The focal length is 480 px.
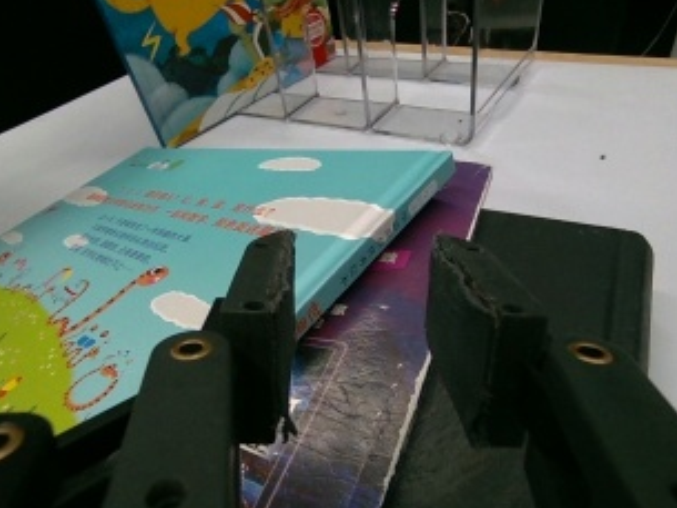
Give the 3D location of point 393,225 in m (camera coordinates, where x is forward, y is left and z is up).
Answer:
(0.176, -0.020, 0.010)

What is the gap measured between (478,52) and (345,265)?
20.1cm

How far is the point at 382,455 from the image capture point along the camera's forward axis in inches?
4.92

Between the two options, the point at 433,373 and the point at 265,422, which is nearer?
the point at 265,422

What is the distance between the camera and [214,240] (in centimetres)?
20.5

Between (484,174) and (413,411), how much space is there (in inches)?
4.98

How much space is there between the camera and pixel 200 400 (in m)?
0.059

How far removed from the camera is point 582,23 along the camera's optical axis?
1.509m

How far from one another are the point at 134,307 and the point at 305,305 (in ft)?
0.254

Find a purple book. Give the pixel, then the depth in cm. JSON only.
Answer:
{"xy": [354, 369], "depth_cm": 14.8}

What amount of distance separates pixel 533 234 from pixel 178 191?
182 millimetres

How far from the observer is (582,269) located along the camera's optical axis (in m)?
0.179

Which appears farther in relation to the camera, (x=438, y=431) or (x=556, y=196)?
(x=556, y=196)

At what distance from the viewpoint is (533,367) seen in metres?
0.072

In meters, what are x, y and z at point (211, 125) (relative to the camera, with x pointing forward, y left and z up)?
(0.417, 0.110, 0.112)

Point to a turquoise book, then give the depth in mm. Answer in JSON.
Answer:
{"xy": [189, 238], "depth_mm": 214}

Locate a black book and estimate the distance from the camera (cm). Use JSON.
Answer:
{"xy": [567, 258], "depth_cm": 18.4}

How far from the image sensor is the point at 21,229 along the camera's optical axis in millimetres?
301

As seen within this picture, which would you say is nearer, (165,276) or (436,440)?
(436,440)

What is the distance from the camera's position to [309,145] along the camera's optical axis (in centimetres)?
36.7
